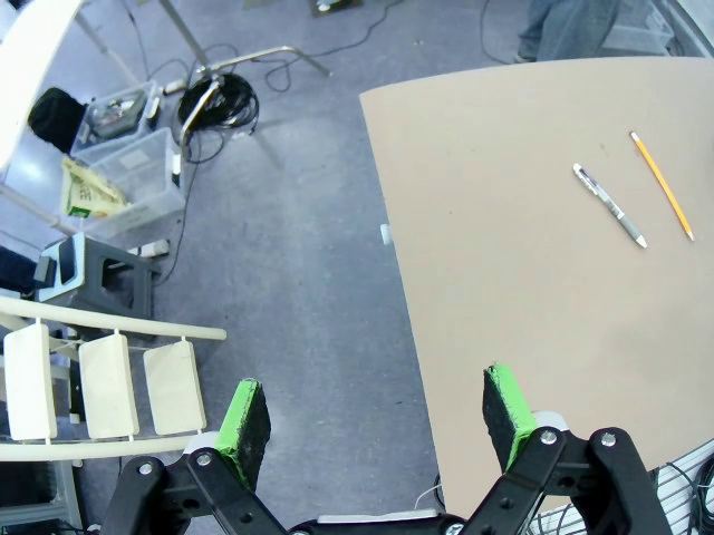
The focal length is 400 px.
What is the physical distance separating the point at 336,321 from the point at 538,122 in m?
1.020

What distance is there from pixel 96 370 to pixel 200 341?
47.3cm

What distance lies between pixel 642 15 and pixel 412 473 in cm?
234.2

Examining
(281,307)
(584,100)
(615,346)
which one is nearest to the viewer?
(615,346)

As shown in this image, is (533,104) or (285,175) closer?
(533,104)

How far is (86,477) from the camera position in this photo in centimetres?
139.7

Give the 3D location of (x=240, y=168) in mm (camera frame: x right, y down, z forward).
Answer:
(-502, -451, 1665)

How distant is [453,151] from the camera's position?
1.668 feet

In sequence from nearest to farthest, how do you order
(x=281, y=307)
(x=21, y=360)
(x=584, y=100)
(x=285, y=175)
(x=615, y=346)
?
(x=615, y=346)
(x=584, y=100)
(x=21, y=360)
(x=281, y=307)
(x=285, y=175)

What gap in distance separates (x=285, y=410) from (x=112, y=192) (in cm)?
125.2

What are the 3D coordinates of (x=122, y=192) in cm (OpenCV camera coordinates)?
(-114.2, -39.3, 171.8)

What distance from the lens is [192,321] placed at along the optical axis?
150.4cm

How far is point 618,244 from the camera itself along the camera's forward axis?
1.425 feet

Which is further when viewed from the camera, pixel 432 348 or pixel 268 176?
pixel 268 176

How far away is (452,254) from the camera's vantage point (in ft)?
1.543

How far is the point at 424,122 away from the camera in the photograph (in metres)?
0.529

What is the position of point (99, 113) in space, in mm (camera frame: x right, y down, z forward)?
(-1428, -890, 1808)

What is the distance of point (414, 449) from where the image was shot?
1.213 metres

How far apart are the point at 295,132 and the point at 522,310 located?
1465 millimetres

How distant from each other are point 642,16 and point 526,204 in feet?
6.397

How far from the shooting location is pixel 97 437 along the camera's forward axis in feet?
3.171

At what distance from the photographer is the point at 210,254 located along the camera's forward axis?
5.159 feet

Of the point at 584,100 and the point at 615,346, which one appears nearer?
the point at 615,346
